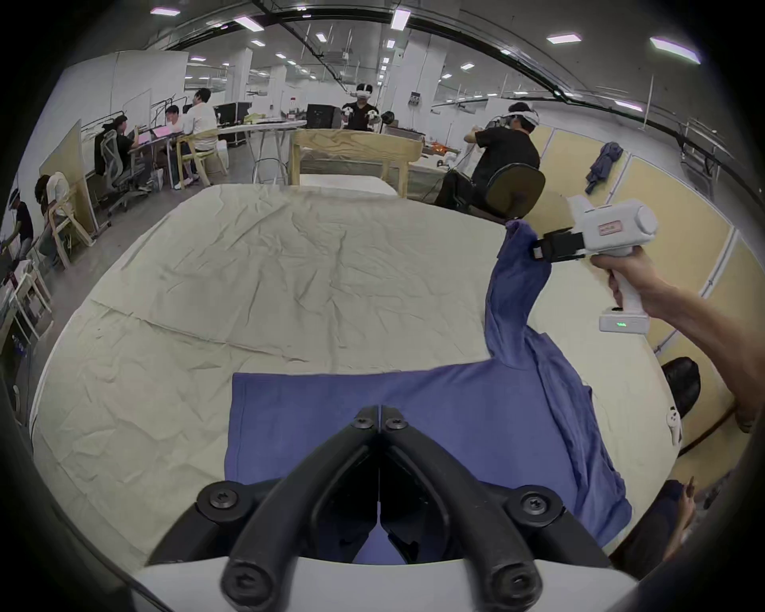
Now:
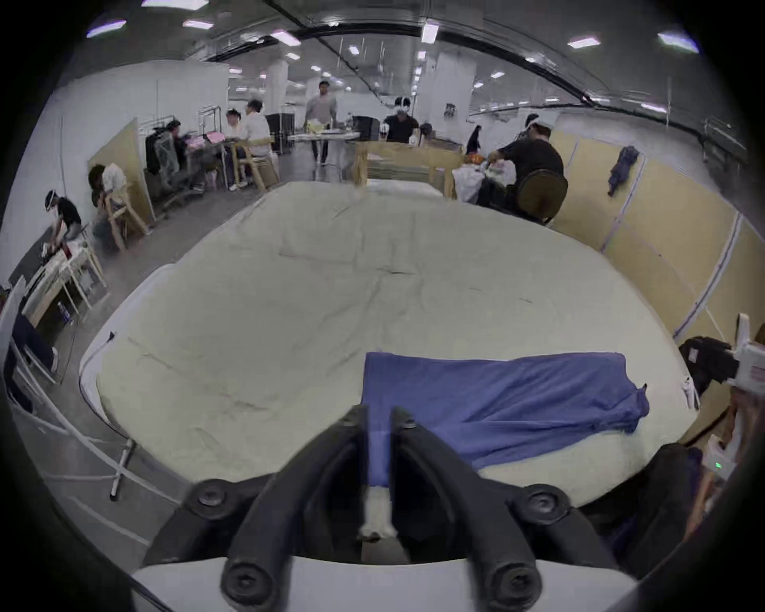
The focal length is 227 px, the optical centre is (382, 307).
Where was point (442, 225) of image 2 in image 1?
[387, 243]
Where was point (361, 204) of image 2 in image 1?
[278, 216]
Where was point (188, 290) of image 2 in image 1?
[71, 377]
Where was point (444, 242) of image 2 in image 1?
[384, 275]
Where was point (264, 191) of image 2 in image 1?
[208, 188]
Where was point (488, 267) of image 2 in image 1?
[451, 318]
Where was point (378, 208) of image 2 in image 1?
[299, 221]
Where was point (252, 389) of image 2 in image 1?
out of view
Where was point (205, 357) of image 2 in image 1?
out of view
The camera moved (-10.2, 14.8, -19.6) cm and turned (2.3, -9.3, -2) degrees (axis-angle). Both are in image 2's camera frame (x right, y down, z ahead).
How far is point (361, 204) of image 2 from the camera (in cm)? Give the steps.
Same point in image 1: (278, 216)
Lens distortion: too large to triangulate
Depth by eye ~ 77.8 cm
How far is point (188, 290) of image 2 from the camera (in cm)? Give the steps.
Same point in image 1: (71, 377)
Lens distortion: too large to triangulate
Depth by eye ~ 37.8 cm
